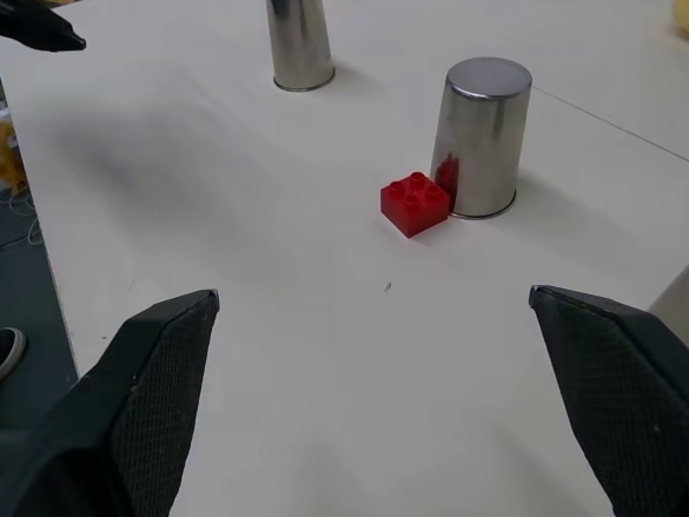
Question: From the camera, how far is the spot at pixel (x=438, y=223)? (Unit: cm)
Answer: About 28.8 centimeters.

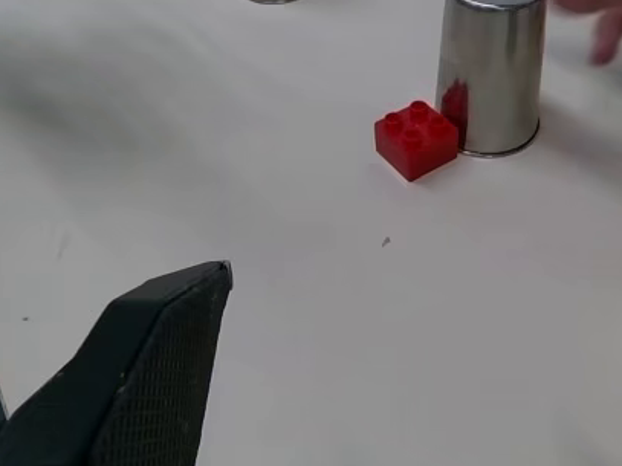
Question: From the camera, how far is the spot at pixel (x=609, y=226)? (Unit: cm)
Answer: About 25.9 centimeters.

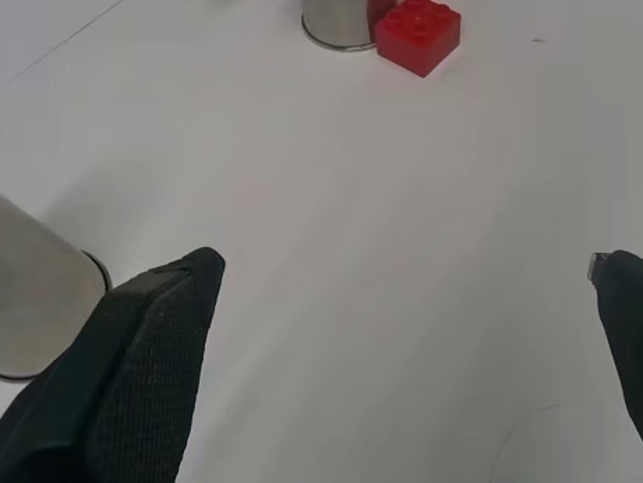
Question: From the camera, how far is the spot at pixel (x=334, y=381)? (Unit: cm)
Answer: About 20.8 centimeters.

